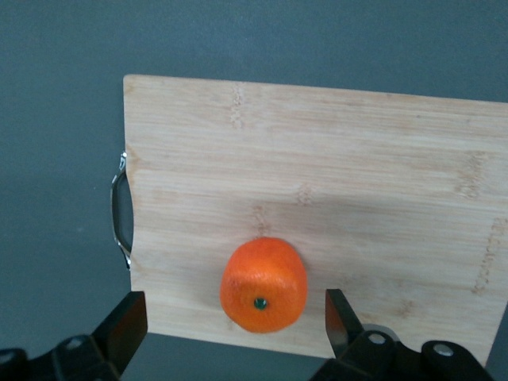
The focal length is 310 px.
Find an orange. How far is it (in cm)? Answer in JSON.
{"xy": [263, 284], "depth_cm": 21.9}
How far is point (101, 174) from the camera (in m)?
0.277
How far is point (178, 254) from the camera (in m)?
0.276
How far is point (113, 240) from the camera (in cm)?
29.3
